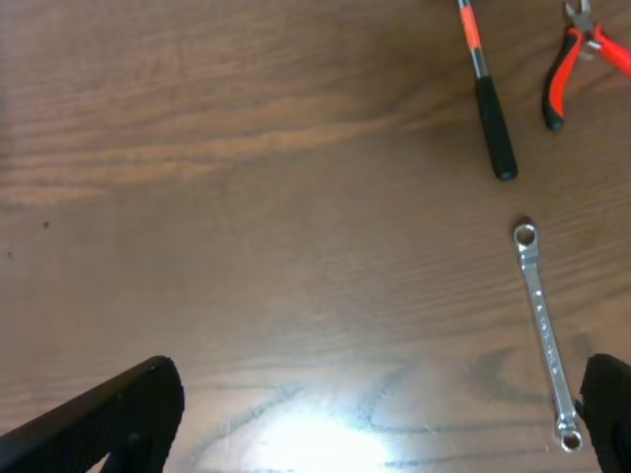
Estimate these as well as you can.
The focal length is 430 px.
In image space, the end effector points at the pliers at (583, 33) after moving up.
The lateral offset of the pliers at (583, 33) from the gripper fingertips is 161 mm to the right.
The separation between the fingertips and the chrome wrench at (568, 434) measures 275 mm.
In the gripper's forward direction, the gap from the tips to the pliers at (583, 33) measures 293 mm.
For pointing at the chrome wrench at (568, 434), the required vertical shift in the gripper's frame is down.
